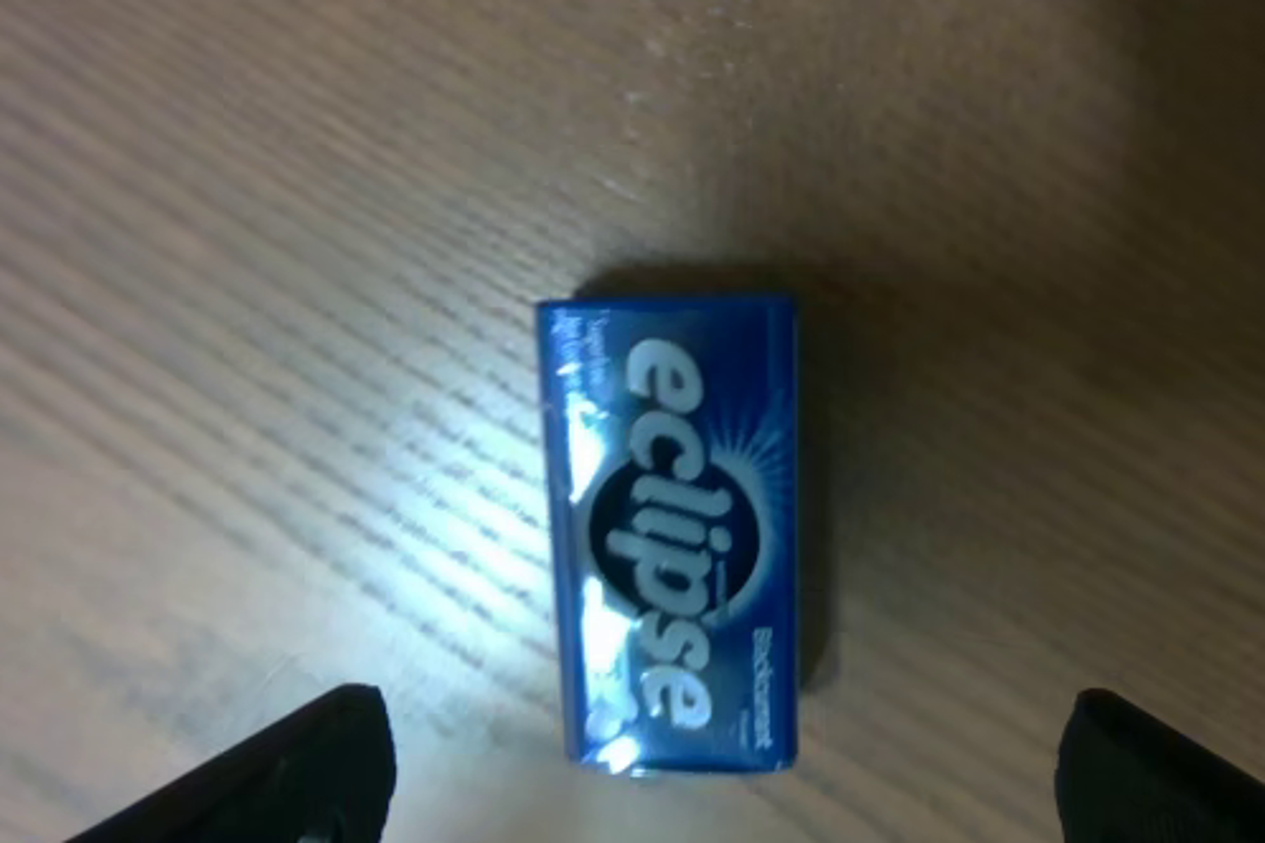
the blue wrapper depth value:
11.8 cm
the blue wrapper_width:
3.6 cm
